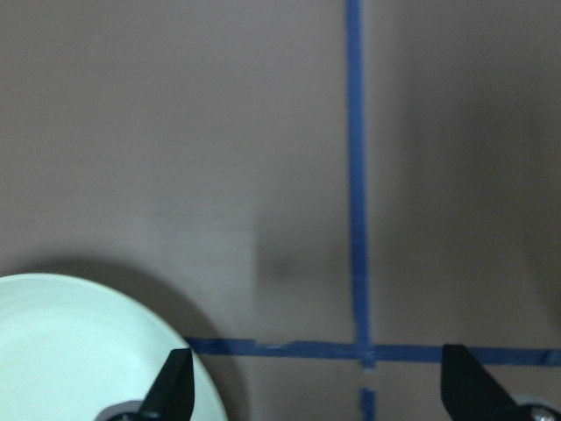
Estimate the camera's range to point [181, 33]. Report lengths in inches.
9.6 in.
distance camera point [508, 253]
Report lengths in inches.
9.2 in.
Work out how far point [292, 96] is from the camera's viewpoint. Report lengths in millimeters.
241 mm.
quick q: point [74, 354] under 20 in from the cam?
Yes.
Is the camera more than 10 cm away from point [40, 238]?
Yes.
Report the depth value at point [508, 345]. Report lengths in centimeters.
23.3 cm.
